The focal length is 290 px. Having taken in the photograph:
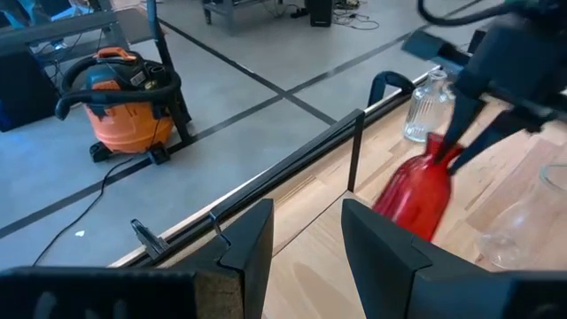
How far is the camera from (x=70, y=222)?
1.516 metres

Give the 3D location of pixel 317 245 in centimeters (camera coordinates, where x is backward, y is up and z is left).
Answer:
(-35.4, -10.2, -4.0)

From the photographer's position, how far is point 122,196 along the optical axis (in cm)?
163.0

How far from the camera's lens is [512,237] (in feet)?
1.263

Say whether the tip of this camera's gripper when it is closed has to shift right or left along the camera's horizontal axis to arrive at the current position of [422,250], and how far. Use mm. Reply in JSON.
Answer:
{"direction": "right", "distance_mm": 22}

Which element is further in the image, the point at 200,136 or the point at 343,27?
the point at 343,27

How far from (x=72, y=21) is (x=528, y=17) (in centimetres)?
292.2

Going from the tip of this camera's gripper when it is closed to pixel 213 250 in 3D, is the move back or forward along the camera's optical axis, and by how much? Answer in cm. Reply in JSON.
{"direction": "back", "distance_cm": 4.5}

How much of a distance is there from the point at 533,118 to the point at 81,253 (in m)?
1.726

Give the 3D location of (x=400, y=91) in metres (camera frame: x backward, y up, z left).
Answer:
(-0.654, 0.161, -0.265)

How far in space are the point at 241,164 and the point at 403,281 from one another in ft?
5.698

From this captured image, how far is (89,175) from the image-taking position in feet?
5.785

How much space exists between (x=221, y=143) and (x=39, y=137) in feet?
4.518

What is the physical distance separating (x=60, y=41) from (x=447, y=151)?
3.083 meters

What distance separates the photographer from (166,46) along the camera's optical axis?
1.720 meters

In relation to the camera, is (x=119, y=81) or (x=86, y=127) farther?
(x=86, y=127)

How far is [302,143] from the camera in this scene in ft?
6.203

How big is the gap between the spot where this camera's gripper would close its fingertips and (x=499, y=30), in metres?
0.205

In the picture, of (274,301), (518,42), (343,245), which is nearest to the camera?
(518,42)

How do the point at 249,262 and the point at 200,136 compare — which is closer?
the point at 249,262

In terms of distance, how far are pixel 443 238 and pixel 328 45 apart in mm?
2980

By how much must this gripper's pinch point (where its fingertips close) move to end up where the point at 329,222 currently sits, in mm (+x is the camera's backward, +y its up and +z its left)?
(-268, -61, -48)

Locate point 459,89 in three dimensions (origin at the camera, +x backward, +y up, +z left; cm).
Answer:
(-24.1, 6.1, -14.8)

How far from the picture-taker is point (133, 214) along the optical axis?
1.533 meters

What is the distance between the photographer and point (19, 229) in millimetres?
1501

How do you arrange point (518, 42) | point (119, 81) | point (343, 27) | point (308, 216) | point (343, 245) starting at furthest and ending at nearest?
point (343, 27) → point (119, 81) → point (308, 216) → point (343, 245) → point (518, 42)

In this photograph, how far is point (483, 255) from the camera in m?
0.380
